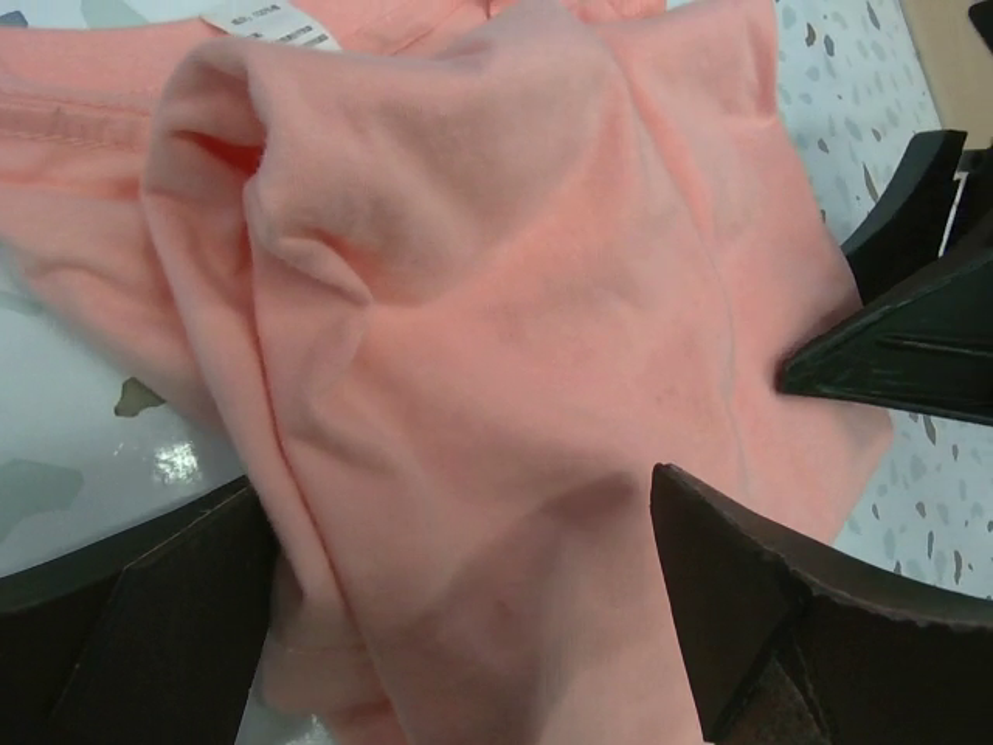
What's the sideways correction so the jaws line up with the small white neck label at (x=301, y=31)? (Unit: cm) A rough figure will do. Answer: left: 5 centimeters
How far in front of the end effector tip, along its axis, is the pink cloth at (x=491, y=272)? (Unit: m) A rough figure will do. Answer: 0.04 meters
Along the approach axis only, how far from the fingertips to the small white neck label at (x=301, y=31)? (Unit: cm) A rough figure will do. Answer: 11 centimeters
